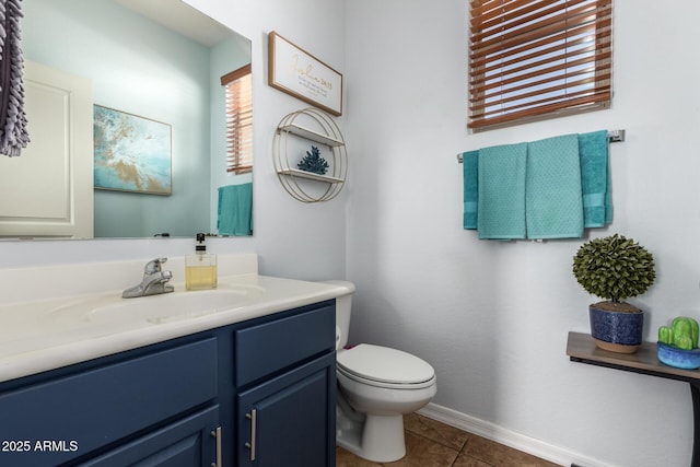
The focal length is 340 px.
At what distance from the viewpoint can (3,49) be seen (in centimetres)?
91

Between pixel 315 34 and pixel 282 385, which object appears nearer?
pixel 282 385

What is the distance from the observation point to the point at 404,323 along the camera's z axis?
1.95 meters

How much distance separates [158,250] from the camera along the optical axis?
1245 mm

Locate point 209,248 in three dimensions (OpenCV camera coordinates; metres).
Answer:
(-0.58, 0.06, 1.40)

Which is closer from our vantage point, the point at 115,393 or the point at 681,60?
the point at 115,393

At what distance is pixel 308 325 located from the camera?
1.07 metres

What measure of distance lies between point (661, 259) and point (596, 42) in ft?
2.97

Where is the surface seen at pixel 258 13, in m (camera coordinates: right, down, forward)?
(-0.43, -1.03, 1.60)

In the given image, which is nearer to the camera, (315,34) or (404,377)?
(404,377)

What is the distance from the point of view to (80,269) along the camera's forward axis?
3.39ft

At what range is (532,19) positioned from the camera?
154cm

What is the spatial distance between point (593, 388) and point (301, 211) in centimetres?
155

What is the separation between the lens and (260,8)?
63.3 inches

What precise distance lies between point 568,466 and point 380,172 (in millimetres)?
1657

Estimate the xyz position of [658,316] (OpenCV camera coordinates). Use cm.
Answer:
(117, 31, 129)

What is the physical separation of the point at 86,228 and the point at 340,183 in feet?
4.24

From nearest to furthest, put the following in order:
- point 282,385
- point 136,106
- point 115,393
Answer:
point 115,393 → point 282,385 → point 136,106

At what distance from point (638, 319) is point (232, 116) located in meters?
1.76

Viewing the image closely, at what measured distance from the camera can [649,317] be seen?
131 centimetres

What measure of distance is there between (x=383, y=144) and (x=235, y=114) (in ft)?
2.84

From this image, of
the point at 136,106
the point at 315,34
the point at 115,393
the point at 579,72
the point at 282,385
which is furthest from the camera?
the point at 315,34

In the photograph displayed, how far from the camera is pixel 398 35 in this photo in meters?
1.94
